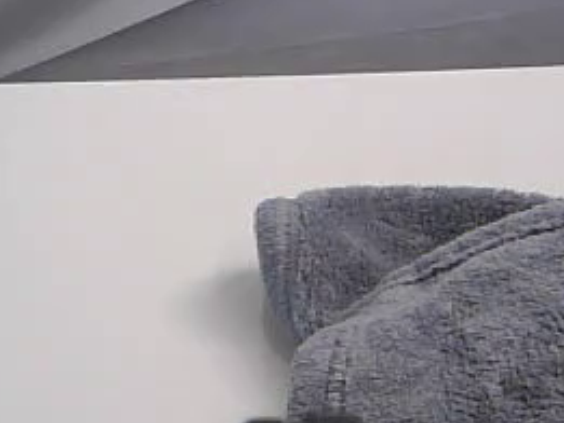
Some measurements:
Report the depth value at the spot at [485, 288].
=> The spot at [485, 288] is at a depth of 33.8 cm.
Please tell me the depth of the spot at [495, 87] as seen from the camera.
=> The camera is separated from the spot at [495, 87] by 66.3 cm.
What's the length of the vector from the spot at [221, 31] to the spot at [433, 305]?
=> A string stretched from the spot at [221, 31] to the spot at [433, 305] would measure 90.3 cm.
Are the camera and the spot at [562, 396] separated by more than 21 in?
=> no
